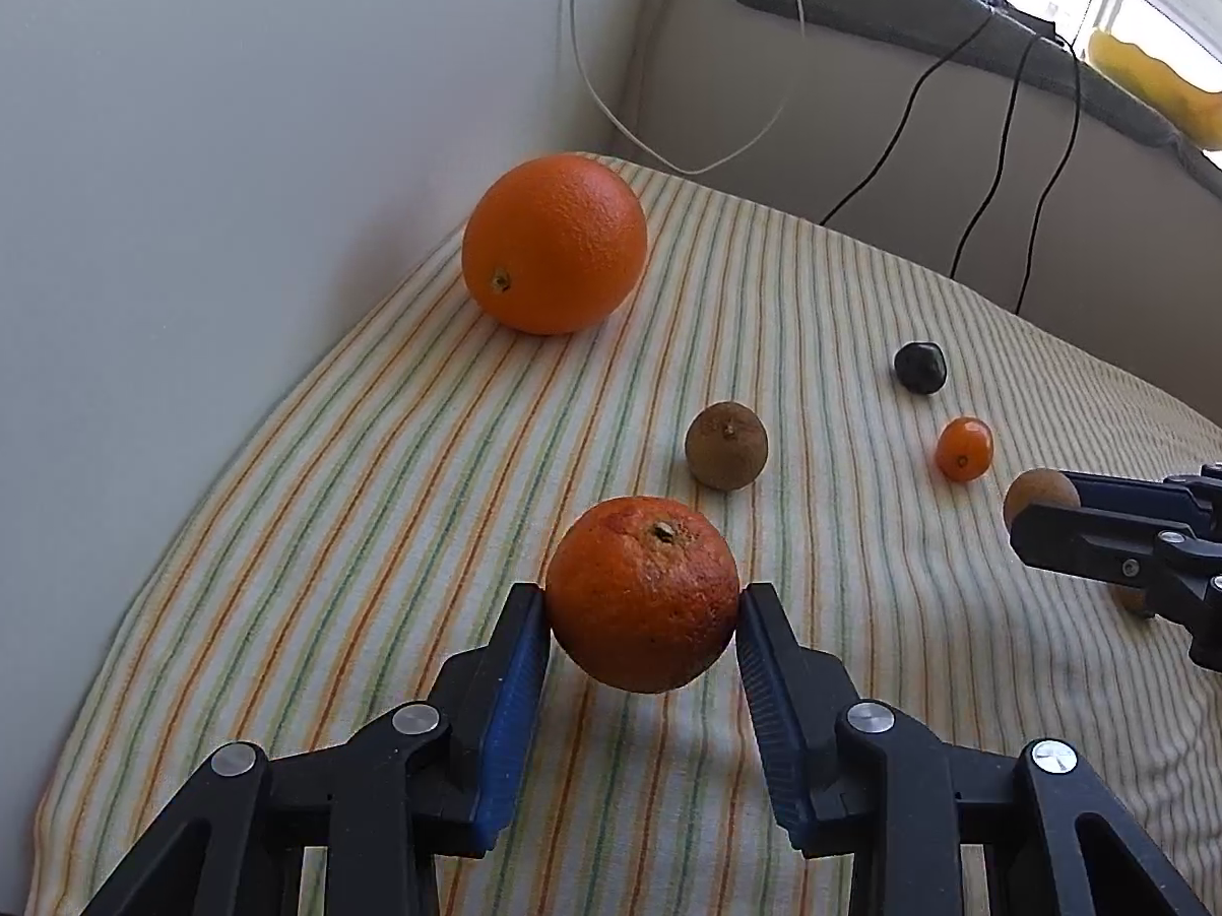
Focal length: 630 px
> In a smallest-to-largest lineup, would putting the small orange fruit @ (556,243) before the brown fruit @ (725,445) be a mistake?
Yes
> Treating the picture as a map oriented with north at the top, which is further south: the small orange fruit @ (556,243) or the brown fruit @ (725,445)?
The brown fruit
